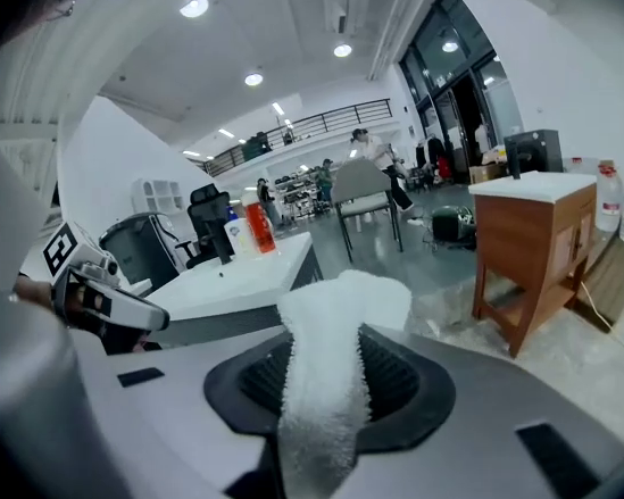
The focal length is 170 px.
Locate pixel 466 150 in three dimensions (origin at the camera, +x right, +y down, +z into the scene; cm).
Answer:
(367.5, -237.7, 276.8)

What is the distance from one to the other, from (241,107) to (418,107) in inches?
240.79

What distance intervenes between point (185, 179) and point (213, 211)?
258.6 centimetres

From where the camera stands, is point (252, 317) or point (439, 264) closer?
point (252, 317)

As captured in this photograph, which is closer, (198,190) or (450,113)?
(198,190)

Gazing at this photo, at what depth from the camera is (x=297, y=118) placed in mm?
5435

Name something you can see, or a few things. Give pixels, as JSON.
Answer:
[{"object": "towel", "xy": [329, 350]}]

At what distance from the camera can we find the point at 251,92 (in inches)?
176.08

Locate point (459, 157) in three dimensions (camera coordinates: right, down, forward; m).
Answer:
(3.742, -2.354, 3.090)

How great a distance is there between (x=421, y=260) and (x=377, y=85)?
288.03 inches

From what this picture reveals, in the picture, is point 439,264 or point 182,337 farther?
point 439,264

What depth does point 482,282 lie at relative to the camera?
0.639 metres

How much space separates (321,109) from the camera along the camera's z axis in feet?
17.022

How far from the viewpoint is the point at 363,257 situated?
1480mm

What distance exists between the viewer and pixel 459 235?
100.4 centimetres

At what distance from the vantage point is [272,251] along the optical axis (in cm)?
59.0

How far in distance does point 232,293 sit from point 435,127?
19.823 feet

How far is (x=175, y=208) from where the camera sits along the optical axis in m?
2.820
